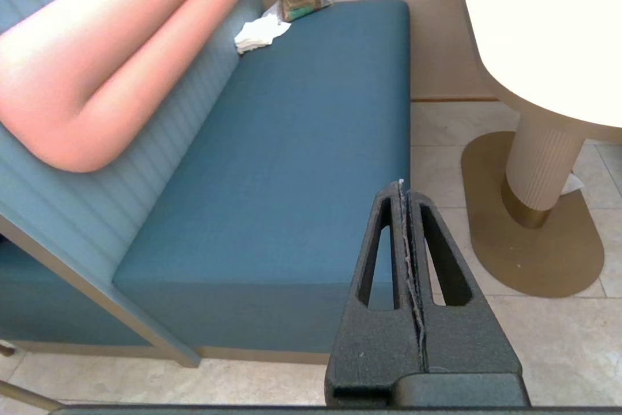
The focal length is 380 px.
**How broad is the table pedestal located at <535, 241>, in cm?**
About 38.5 cm

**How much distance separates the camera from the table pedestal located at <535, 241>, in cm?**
About 112.1 cm

